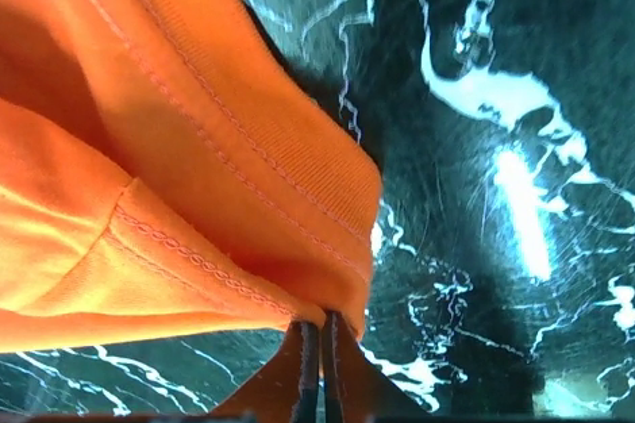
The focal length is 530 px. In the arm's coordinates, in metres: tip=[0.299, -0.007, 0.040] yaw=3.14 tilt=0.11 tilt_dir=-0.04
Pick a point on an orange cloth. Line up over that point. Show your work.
Orange cloth: at (112, 173)
Where the gripper would land: (322, 306)
Offset right in the picture ~ -0.055 m
Offset up in the picture ~ 0.037 m
Picture right, in the arm's axes = (cos(yaw), sin(yaw)) = (cos(3.14), sin(3.14)) = (-1.000, 0.002)
Picture up, in the arm's axes = (-sin(yaw), cos(yaw)) = (-0.002, -1.000)
Move = offset right * picture right + offset up * picture up = -0.055 * (-1.000, 0.002) + 0.037 * (-0.002, -1.000) = (0.055, -0.037) m
Target = tip + move = (0.299, -0.007) + (0.055, -0.037) = (0.354, -0.044) m
Length of the move = sqrt(0.055**2 + (-0.037)**2) = 0.066 m
Lined up before the move (within 0.02 m)? 0.066 >= 0.02, so no
